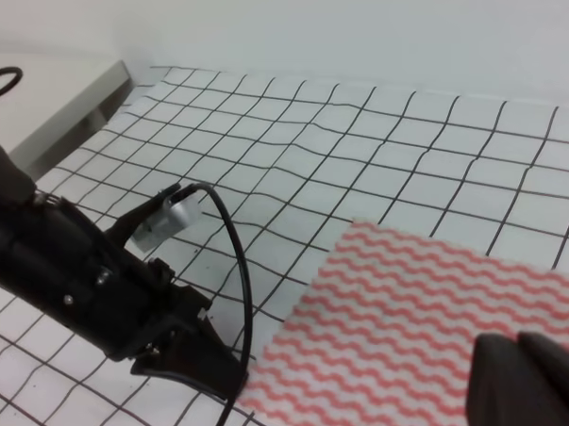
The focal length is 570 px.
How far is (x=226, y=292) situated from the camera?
1.592 ft

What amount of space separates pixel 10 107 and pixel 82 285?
65.6 centimetres

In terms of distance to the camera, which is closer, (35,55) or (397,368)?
(397,368)

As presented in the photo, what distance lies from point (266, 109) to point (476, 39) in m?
0.247

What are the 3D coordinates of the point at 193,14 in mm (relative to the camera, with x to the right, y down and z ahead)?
(-114, -249, 728)

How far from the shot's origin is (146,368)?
1.197 ft

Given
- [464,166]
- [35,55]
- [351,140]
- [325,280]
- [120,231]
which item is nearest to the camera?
[120,231]

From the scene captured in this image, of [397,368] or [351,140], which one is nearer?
[397,368]

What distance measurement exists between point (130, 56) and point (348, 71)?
0.367 metres

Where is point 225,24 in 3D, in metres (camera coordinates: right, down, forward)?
(-0.072, -0.232, 0.712)

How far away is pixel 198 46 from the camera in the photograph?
0.768 metres

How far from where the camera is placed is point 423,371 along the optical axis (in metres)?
0.388

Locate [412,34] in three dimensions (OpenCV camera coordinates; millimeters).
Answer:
(129, -179, 586)

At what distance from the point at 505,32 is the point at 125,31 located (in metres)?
0.524

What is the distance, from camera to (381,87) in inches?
25.75

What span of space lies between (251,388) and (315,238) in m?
0.151

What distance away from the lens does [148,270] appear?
0.353 m

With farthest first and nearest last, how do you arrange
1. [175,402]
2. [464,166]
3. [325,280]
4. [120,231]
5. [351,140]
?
[351,140]
[464,166]
[325,280]
[175,402]
[120,231]

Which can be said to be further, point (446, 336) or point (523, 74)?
point (523, 74)

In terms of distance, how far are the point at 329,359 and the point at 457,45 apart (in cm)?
34.0

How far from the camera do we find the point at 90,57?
918mm

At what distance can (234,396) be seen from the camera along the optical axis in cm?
39.6

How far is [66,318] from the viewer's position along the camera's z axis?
32.6 centimetres
